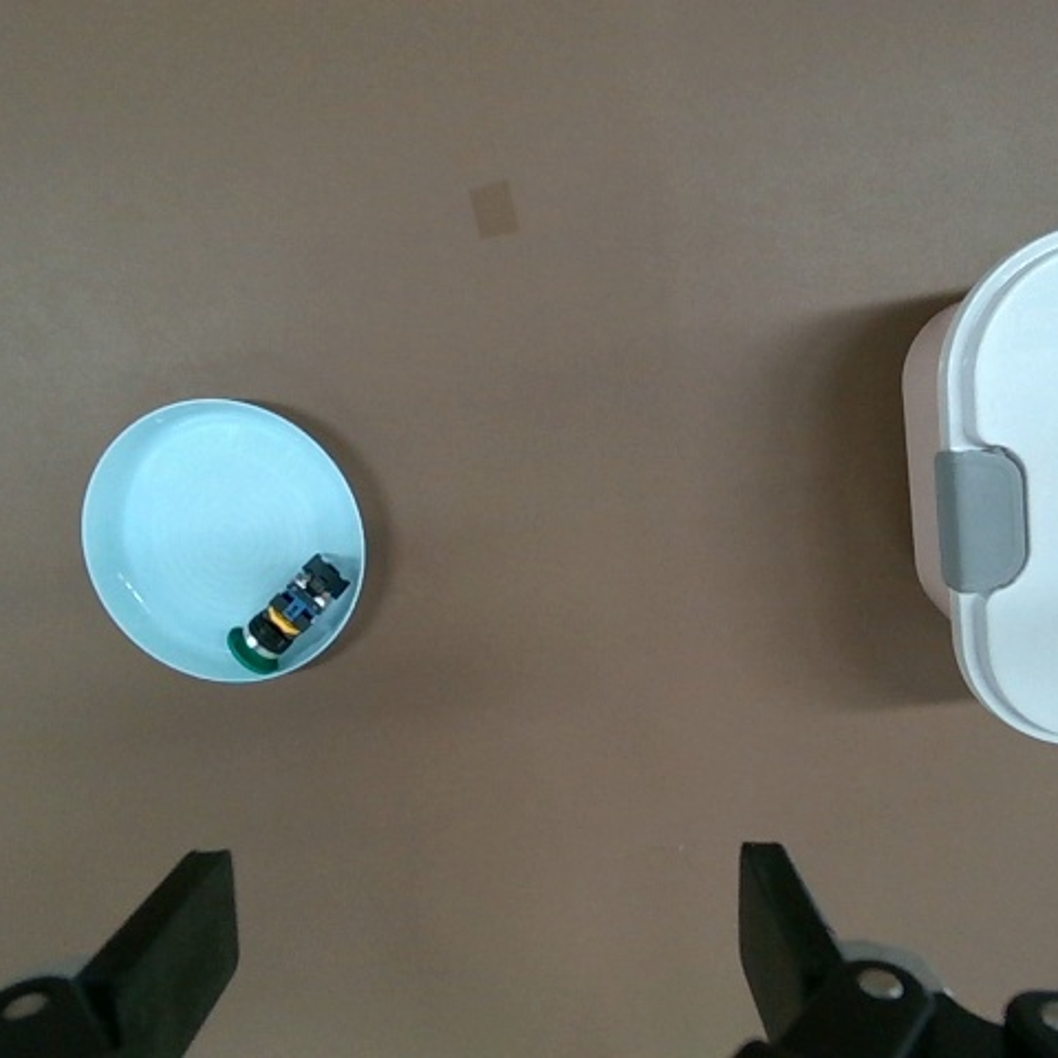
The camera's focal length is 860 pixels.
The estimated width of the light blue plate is 7.4 inches.
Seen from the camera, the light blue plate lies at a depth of 22.0 inches.
